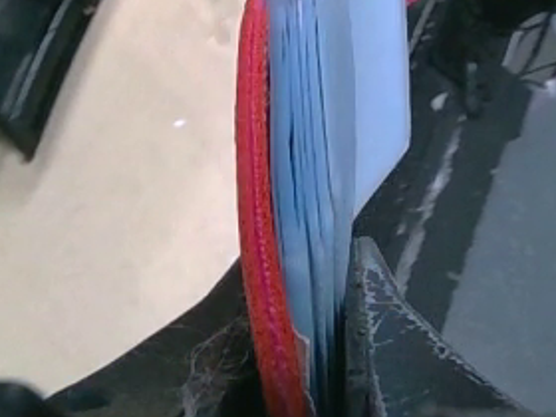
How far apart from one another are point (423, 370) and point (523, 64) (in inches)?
26.15

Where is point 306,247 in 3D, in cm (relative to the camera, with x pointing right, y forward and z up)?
(0.4, 10.2, -0.5)

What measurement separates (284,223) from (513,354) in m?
0.556

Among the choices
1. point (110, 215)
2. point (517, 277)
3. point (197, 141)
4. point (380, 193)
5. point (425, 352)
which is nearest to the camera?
point (425, 352)

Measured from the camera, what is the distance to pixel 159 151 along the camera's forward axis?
1.714ft

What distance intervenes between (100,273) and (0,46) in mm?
151

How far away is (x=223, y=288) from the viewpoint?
11.8 centimetres

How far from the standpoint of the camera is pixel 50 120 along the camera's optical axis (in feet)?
1.621

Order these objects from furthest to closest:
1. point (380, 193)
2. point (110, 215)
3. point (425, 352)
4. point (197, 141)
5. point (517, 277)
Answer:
point (517, 277) → point (380, 193) → point (197, 141) → point (110, 215) → point (425, 352)

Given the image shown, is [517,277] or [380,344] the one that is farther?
[517,277]

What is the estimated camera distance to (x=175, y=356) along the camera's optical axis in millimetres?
92

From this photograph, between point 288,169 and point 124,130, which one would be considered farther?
point 124,130

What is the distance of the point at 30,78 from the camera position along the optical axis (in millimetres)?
448

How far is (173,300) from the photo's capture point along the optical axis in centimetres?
50.6

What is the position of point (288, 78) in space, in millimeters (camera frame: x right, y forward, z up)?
(2, 105, 18)

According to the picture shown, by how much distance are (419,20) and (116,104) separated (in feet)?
0.930

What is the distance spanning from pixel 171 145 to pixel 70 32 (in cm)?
10.0

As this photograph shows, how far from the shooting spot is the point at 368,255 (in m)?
0.136

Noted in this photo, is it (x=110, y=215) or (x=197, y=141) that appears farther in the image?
(x=197, y=141)

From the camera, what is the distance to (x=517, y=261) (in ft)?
2.083

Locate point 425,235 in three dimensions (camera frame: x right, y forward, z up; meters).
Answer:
(0.116, 0.599, -0.021)

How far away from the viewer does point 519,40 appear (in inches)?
27.54

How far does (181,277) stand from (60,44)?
16.3cm
